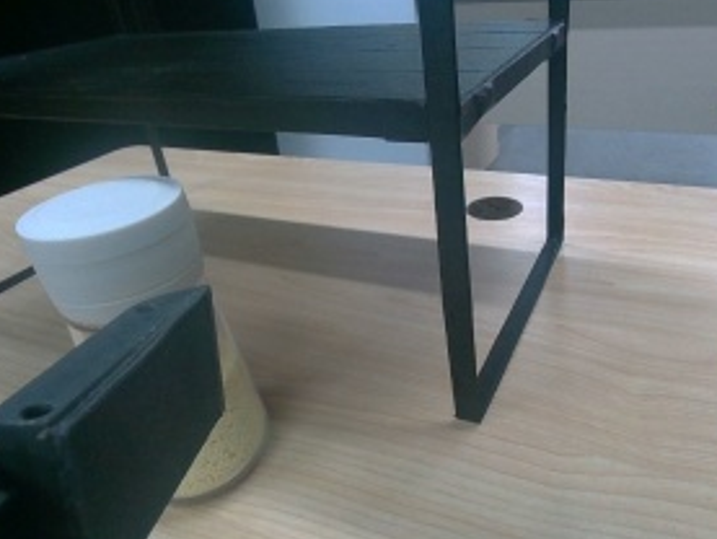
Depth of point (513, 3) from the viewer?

approximately 156.5 centimeters

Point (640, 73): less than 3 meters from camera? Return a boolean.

true

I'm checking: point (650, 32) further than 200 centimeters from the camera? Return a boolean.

false

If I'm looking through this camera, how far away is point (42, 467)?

approximately 6.6 centimeters

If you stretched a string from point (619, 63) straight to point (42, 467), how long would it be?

approximately 175.0 centimeters

